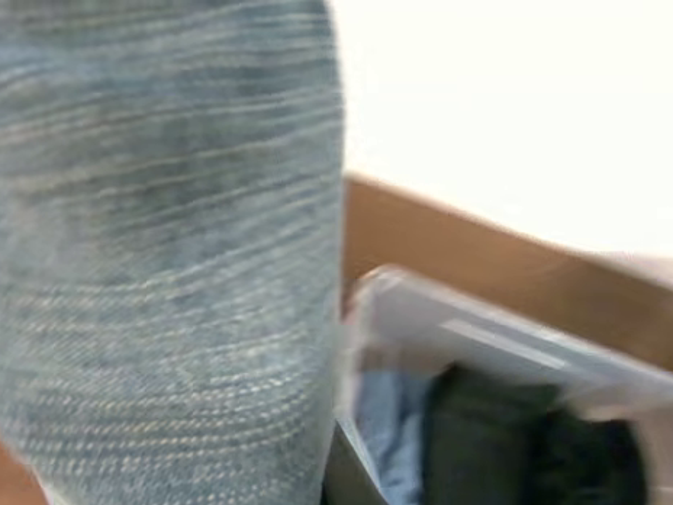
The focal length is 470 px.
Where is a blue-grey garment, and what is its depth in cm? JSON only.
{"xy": [393, 391], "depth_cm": 49.0}
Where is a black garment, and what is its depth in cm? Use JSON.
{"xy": [525, 465], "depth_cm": 46.1}
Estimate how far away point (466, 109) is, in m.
0.523
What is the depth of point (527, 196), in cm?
61.4
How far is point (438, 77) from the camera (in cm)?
49.8
